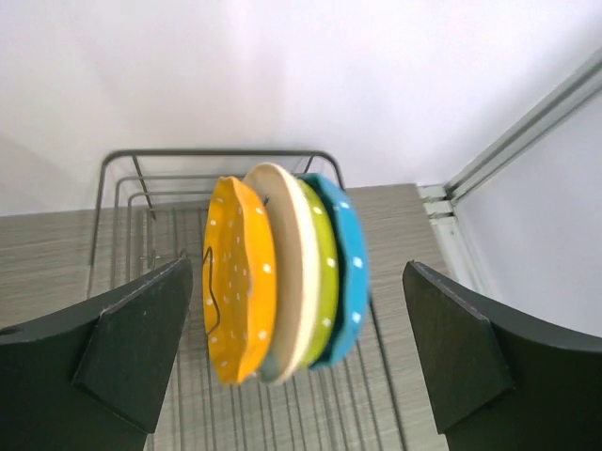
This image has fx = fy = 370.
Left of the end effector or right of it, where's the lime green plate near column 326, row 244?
Compared with the jaws, the lime green plate is off to the right.

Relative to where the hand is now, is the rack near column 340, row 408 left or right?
The side of the gripper that the rack is on is the right.

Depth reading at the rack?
From the lens, the rack is about 425mm away.

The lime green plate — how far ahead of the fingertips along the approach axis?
Looking down the gripper's axis, the fingertips are behind the lime green plate by 94mm.

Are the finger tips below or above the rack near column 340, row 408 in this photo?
The finger tips appear above the rack near column 340, row 408 in the photo.

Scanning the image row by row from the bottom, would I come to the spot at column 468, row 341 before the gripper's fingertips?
Yes.

